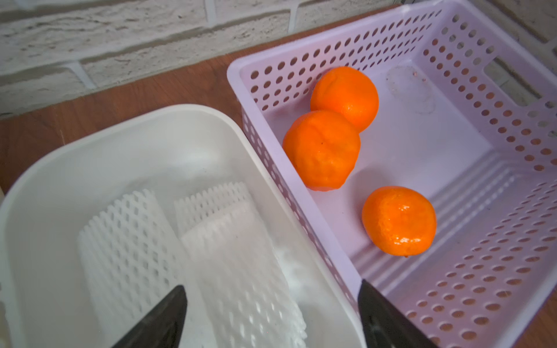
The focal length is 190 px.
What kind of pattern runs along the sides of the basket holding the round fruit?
rows of small holes
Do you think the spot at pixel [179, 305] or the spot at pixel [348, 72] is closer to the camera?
The spot at pixel [179, 305], it seems.
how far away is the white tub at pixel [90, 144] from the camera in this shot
I'd say 14.5 cm.
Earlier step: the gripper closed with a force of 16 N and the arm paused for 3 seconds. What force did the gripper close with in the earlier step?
16 N
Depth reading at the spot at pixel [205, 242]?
It's roughly 16.1 cm from the lens.
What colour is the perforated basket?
The basket is light purple.
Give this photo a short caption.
Fruit basket beside a plastic tub
